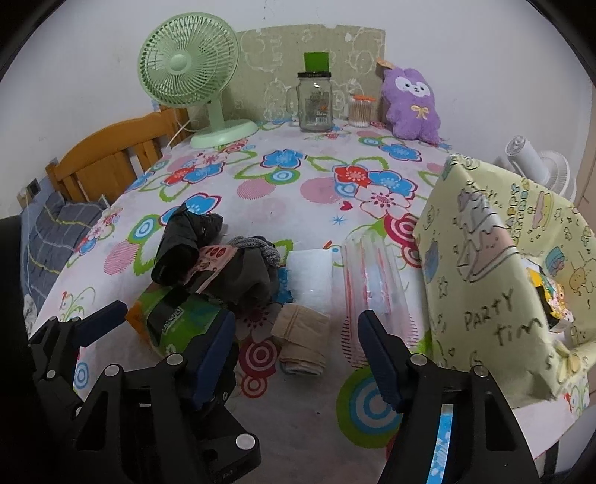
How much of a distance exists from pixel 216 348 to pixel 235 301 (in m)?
0.053

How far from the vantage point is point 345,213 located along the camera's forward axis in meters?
0.241

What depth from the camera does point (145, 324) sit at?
0.443 feet

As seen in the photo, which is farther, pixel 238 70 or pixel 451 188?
pixel 238 70

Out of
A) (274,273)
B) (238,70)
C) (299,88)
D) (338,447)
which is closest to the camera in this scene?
(338,447)

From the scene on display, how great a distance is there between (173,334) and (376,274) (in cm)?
14.6

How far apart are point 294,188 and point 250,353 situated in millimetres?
207

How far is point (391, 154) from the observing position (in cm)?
35.4

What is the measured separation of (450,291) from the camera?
0.367 ft

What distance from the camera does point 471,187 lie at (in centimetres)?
9.7

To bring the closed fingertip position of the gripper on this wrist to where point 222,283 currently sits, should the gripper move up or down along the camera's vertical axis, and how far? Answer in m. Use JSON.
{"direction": "up", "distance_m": 0.019}

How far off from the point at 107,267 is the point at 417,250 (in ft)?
1.136

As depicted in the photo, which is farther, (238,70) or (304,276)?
(238,70)

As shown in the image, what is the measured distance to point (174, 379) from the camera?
6.2cm

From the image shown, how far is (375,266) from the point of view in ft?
0.536

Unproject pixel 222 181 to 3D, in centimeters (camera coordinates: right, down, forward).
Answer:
(-10.9, -10.9, 31.5)

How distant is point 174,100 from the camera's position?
33.3 cm

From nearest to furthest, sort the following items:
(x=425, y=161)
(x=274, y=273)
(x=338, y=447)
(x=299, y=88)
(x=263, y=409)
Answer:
(x=338, y=447) → (x=263, y=409) → (x=274, y=273) → (x=425, y=161) → (x=299, y=88)

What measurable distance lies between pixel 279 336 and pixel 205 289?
0.173 ft

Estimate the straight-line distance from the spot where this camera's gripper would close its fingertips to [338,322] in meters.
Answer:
0.041

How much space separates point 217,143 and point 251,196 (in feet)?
0.859

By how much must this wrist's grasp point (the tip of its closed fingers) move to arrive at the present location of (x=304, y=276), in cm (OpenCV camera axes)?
(0.5, -2.2, 3.2)

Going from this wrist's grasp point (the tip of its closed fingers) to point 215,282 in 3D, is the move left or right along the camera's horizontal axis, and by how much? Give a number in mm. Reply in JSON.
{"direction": "left", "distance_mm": 51}

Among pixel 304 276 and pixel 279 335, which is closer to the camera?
pixel 279 335

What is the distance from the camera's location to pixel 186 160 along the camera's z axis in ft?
1.323

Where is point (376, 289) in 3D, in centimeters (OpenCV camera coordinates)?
(5.6, 2.4, 15.2)

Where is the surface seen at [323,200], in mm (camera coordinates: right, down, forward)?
(32, -63, 259)
